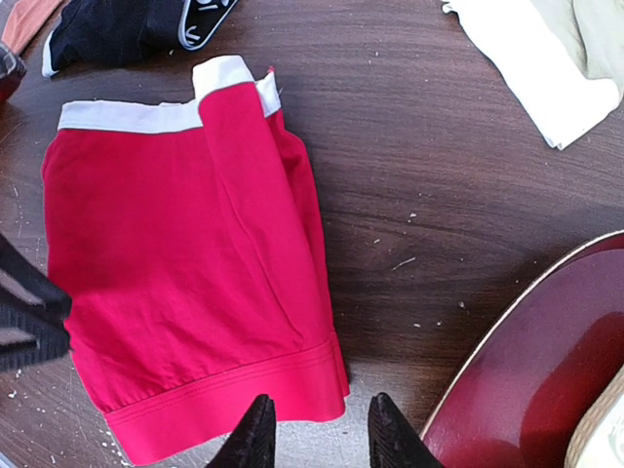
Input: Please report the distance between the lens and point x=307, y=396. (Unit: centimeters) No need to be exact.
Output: 15cm
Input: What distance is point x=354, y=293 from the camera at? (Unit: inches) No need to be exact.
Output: 7in
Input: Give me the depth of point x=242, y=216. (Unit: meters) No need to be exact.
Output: 0.15m
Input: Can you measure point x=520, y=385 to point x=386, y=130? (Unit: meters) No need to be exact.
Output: 0.17m
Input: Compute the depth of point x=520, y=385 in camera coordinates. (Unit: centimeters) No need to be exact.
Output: 15cm
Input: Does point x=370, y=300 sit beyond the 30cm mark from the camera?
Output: no
